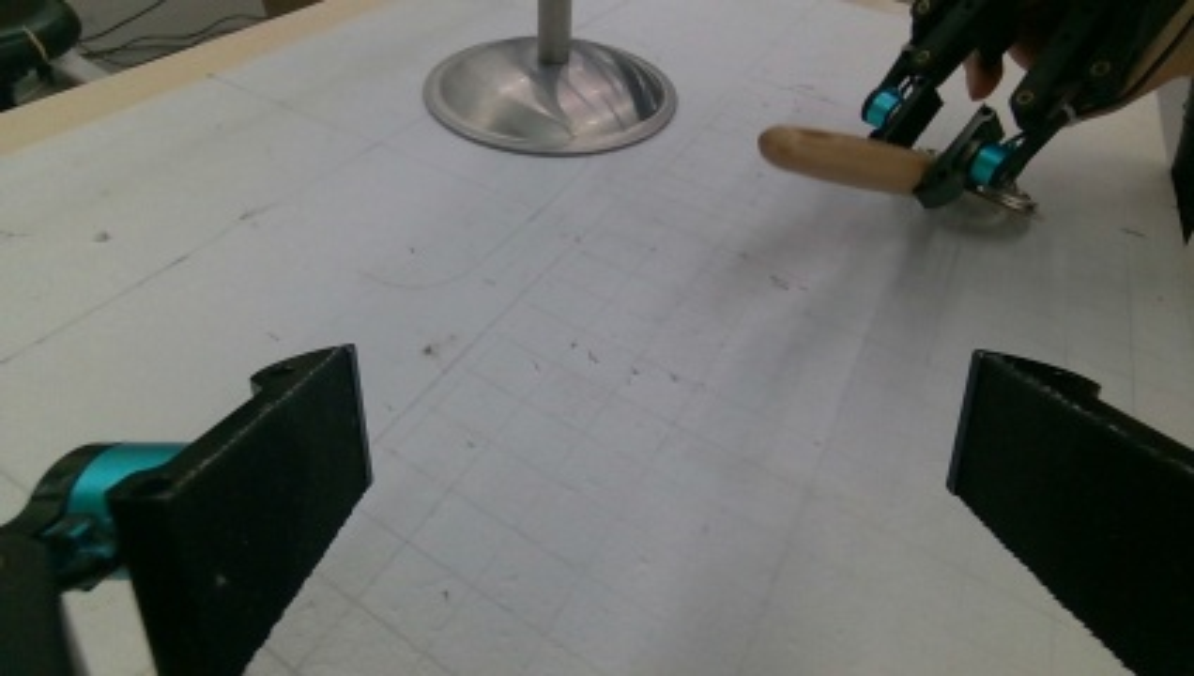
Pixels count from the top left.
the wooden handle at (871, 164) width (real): 1.6cm
